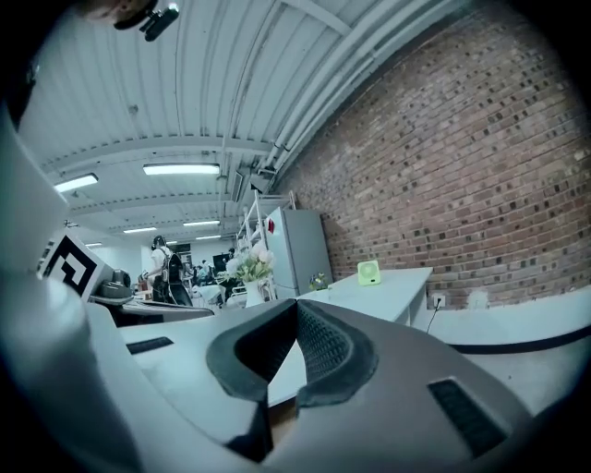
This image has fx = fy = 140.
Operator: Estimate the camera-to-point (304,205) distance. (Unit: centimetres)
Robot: Around 222.0 centimeters.
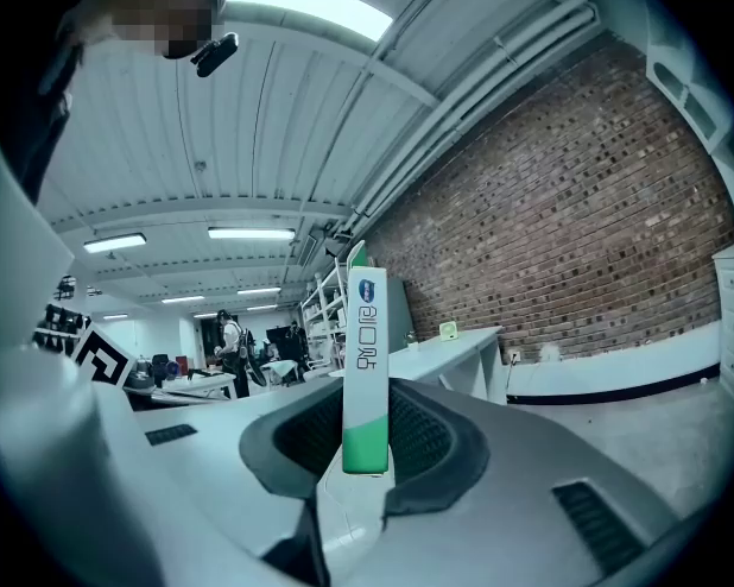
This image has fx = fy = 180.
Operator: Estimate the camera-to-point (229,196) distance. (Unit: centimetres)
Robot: Around 197.2 centimeters.
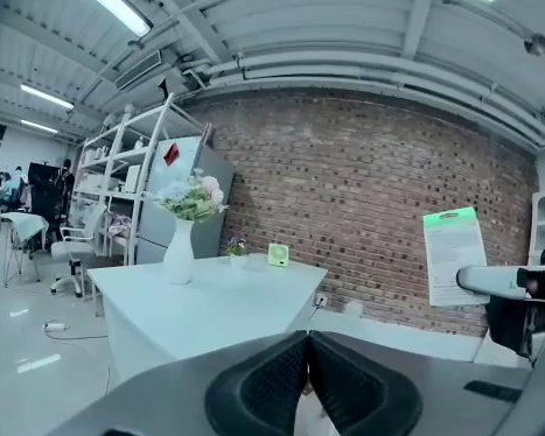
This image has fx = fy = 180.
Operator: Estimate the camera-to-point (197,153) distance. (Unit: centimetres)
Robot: Around 137.8 centimeters.
